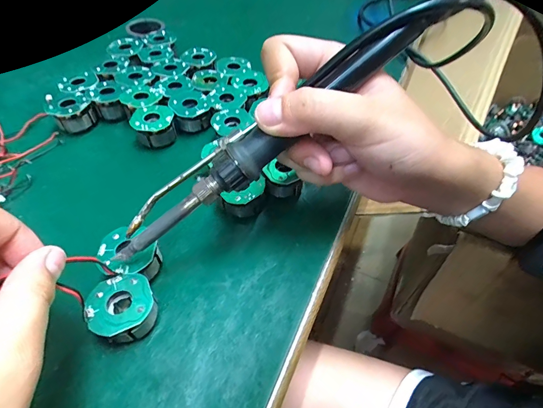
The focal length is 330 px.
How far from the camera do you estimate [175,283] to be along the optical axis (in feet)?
0.649

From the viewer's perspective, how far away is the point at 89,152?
10.45 inches

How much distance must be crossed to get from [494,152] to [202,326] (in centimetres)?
20.1

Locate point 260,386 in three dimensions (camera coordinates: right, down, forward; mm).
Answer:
(-5, 89, 161)

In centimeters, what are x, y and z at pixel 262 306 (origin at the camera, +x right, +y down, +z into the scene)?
(-0.5, 5.8, 18.7)

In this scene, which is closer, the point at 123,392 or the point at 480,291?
the point at 123,392

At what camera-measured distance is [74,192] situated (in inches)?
9.86

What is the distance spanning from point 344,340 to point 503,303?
0.700m

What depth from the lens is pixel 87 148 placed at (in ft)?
0.879

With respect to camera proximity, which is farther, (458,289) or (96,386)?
(458,289)

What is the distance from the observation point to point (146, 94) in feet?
0.912

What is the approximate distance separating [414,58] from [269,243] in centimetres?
26.2

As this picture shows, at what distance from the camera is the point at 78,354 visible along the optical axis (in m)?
0.174

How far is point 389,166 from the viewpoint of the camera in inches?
6.13

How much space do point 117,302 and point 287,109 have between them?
131 mm

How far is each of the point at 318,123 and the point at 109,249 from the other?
133 millimetres

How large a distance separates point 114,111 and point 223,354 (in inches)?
8.56

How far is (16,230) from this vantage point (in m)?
0.135

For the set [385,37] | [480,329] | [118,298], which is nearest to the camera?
[385,37]

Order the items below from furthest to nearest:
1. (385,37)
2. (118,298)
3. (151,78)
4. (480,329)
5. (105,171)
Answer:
1. (480,329)
2. (151,78)
3. (105,171)
4. (118,298)
5. (385,37)

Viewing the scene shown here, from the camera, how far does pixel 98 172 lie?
260mm

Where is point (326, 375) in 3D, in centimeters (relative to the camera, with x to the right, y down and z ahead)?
(5.9, 18.3, 34.9)

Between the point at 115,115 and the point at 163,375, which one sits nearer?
the point at 163,375
